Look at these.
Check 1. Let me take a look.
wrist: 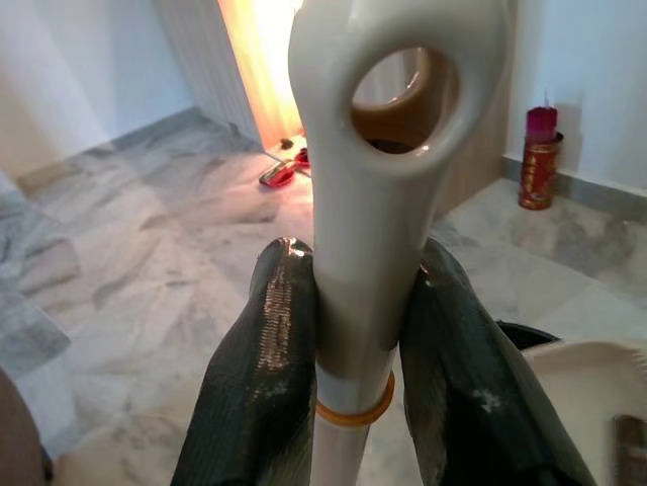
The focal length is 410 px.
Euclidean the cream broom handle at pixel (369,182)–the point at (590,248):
126.7 cm
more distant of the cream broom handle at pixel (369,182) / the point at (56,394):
the point at (56,394)
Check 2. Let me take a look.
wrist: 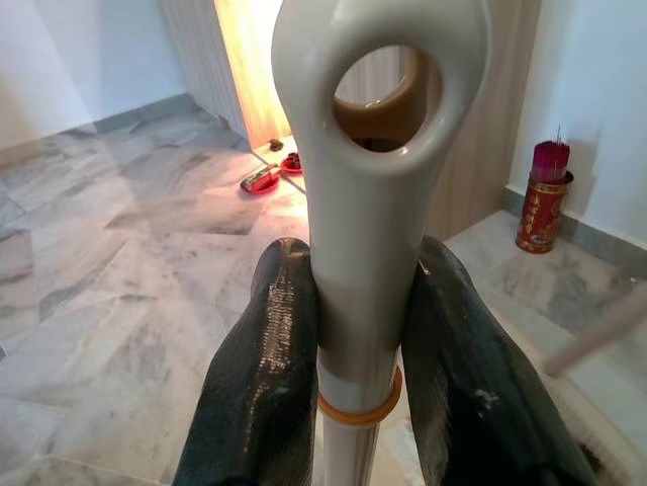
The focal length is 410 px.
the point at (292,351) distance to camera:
6.3 cm
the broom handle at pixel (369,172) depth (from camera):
5.9 cm
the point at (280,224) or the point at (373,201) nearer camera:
the point at (373,201)
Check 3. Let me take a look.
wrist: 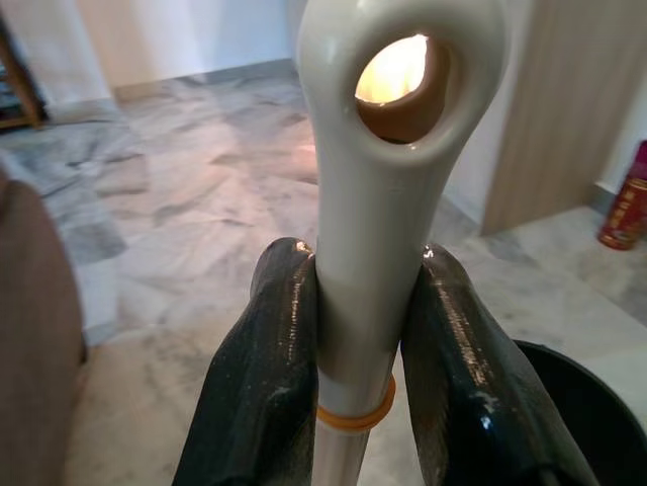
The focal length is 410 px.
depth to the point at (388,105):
6.4 cm
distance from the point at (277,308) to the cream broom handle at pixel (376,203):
2.5 cm
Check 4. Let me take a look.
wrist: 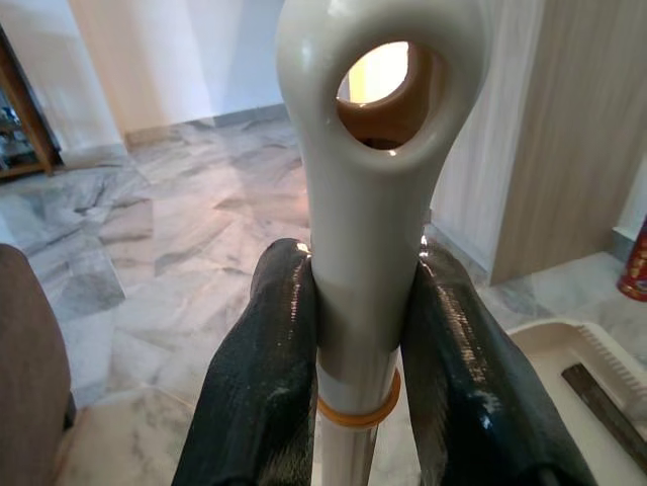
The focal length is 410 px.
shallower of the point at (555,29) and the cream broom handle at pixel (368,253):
the cream broom handle at pixel (368,253)
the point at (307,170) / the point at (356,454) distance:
9.8 cm
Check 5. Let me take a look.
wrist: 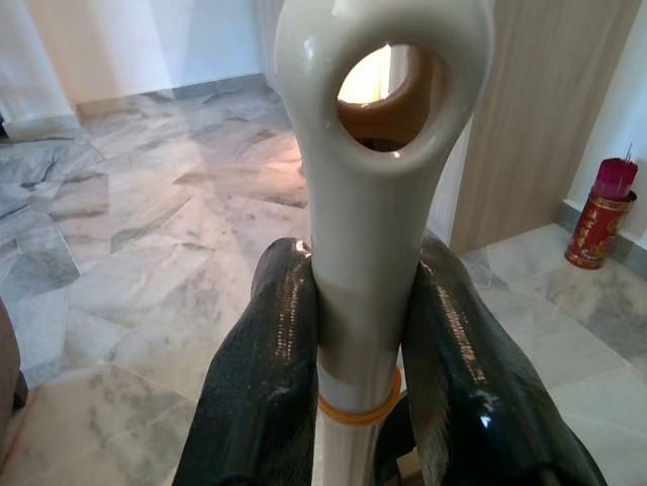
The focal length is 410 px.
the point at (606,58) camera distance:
102.2 cm
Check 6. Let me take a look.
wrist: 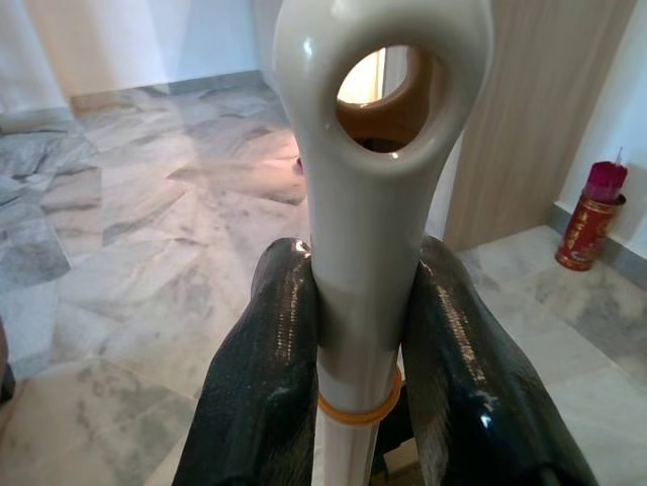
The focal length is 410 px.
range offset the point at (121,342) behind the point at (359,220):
93.8 cm
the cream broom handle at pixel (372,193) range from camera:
6.2 cm
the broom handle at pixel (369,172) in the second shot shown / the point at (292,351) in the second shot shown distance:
3.0 cm
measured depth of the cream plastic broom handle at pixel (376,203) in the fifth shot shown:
6.3 cm
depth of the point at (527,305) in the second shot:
101.5 cm
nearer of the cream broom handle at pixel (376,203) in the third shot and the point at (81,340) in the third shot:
the cream broom handle at pixel (376,203) in the third shot
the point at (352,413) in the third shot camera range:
10.3 cm
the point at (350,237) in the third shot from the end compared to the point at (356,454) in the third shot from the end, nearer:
the point at (350,237) in the third shot from the end
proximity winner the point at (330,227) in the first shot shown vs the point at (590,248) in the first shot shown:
the point at (330,227) in the first shot shown
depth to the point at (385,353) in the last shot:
9.1 cm
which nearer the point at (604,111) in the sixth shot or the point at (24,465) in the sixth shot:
the point at (24,465) in the sixth shot
